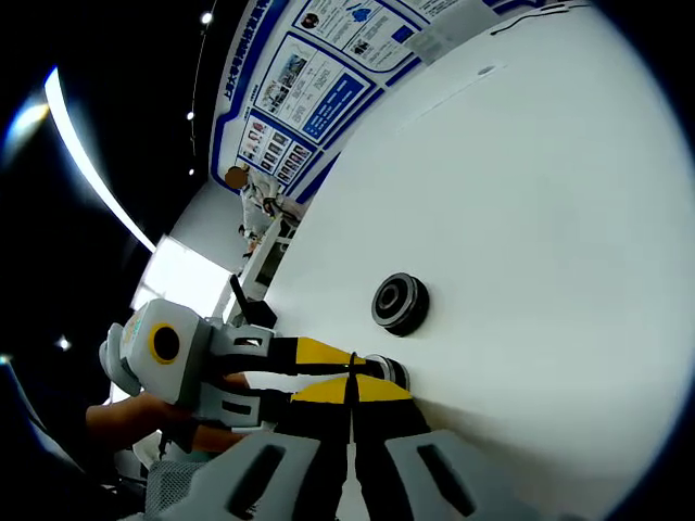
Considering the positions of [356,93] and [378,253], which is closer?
[378,253]

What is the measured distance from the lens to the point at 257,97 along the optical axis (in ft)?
6.48

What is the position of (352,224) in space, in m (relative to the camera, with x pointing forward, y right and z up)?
(0.353, 0.001, 0.069)

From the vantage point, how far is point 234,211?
12.881ft

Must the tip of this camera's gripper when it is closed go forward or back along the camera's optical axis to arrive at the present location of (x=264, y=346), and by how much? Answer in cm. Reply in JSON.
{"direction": "forward", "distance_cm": 2.4}

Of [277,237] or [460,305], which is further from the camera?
[277,237]

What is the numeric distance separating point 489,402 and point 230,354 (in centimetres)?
16.9

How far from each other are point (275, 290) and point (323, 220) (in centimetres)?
21.7

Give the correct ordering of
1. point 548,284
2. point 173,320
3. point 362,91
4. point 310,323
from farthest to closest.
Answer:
point 362,91 → point 310,323 → point 173,320 → point 548,284

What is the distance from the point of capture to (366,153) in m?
0.53

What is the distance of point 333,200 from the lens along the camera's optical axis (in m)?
0.54

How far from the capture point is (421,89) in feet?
1.58

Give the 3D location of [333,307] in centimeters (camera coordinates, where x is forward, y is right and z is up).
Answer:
(26.5, -2.1, -4.6)

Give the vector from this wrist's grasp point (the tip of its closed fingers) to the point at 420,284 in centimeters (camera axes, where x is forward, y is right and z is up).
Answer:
(2.8, 4.3, 5.0)

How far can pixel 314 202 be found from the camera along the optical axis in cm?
74.3

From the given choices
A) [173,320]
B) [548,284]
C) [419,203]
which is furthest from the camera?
[419,203]

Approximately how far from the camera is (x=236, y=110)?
2172 mm

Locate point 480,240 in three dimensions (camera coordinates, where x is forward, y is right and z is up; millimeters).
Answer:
(140, 88, 19)

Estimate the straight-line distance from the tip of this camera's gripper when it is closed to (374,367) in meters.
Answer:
0.01

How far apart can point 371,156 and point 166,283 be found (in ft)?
13.79

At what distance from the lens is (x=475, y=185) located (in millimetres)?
166

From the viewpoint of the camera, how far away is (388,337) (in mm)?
170

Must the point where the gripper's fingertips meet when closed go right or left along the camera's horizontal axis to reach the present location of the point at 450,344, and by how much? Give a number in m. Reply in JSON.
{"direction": "right", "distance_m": 0.054}

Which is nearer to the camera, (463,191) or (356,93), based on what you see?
(463,191)

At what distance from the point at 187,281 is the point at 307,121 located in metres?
3.25

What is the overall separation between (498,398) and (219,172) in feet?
15.10

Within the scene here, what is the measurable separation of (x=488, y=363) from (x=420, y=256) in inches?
4.23
